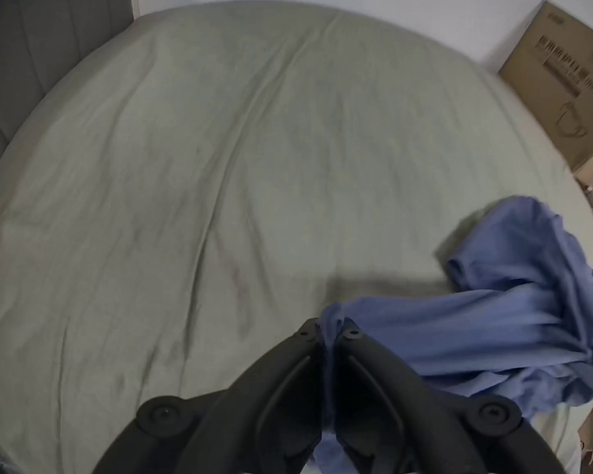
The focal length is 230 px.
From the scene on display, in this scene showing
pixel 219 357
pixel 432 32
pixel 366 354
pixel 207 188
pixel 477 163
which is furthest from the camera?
pixel 432 32

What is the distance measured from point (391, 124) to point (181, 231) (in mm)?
245

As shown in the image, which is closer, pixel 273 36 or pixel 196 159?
pixel 196 159

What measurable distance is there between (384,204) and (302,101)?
0.493 ft

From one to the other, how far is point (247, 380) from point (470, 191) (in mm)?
274

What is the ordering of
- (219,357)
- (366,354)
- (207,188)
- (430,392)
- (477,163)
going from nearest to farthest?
1. (430,392)
2. (366,354)
3. (219,357)
4. (207,188)
5. (477,163)

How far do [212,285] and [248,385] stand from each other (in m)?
0.096

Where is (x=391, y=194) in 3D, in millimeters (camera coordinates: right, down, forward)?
(84, -38, 192)

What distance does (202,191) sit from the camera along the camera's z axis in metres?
0.174

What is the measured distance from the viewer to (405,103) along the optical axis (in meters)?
0.261

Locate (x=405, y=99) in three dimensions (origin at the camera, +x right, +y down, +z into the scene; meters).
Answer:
(0.150, -0.198, 0.267)

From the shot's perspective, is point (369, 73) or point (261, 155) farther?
point (369, 73)

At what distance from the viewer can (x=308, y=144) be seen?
0.670ft

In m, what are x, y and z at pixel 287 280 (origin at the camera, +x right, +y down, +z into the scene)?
(-0.006, 0.029, 0.155)

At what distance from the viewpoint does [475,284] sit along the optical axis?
0.163m

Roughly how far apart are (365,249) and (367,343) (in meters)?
0.097

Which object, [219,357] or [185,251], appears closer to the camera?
[219,357]

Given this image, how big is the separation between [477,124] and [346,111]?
25.6 centimetres

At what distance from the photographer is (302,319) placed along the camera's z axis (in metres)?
0.145

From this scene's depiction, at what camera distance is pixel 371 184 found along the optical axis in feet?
0.636

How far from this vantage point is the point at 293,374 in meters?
0.070

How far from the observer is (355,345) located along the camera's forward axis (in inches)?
3.16

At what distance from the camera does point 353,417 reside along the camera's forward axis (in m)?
0.074
